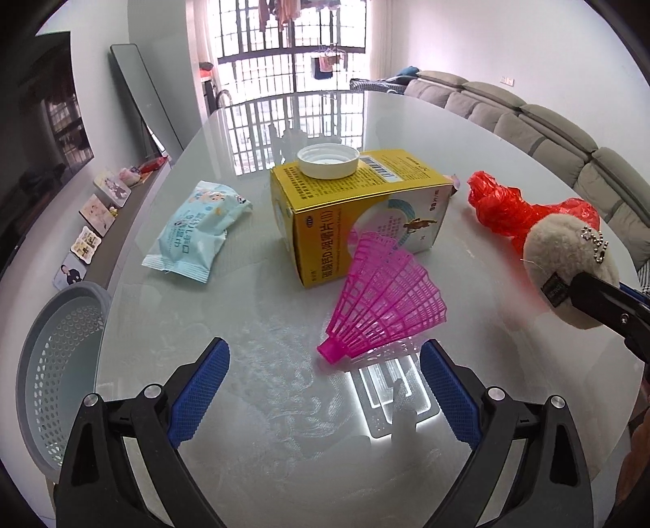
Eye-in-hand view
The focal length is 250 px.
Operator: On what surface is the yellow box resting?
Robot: A glossy, light-coloured table
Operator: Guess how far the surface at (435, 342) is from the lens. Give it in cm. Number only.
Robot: 10.3
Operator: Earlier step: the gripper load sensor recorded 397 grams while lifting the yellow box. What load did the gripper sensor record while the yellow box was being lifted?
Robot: The sensor recorded a load of 397 grams.
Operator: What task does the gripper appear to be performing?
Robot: The gripper appears to be approaching a pink plastic item in order to pick it up.
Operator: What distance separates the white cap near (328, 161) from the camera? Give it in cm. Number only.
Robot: 15.0
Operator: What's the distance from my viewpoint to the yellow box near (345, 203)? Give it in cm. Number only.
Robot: 13.6
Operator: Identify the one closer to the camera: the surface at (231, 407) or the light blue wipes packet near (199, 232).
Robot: surface at (231, 407)
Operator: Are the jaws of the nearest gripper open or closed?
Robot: The jaws of the nearest gripper are open.
